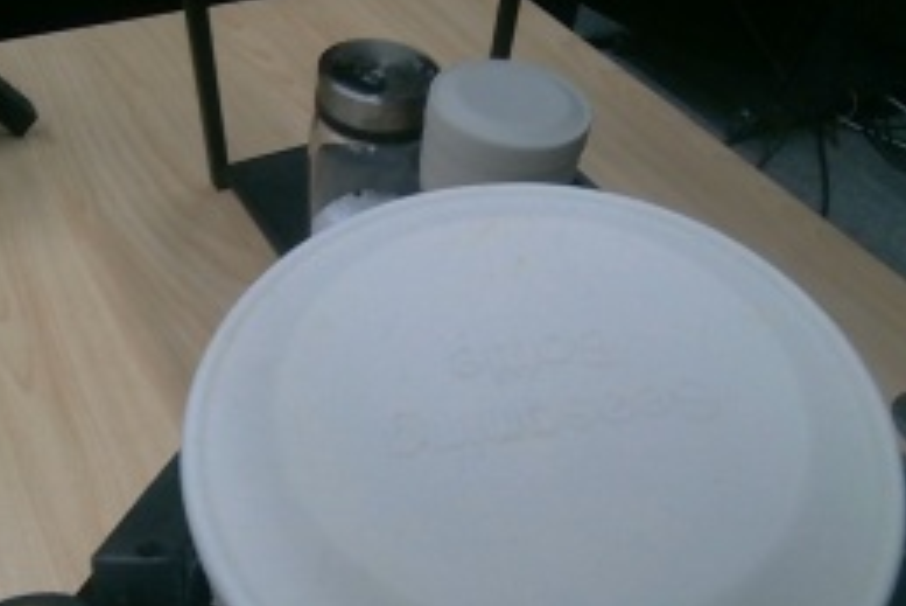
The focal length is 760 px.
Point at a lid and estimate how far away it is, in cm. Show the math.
Pixel: (543, 460)
Opposite edges: (187, 481), (900, 481)
Span in the image = 900 - 187 = 713 px
Real span ≈ 6.4 cm
Depth = focal length · real span / span in the image = 760 · 6.4 / 713 = 6.8 cm
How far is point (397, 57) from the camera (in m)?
0.328
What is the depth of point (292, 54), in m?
0.546
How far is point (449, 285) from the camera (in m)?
0.081
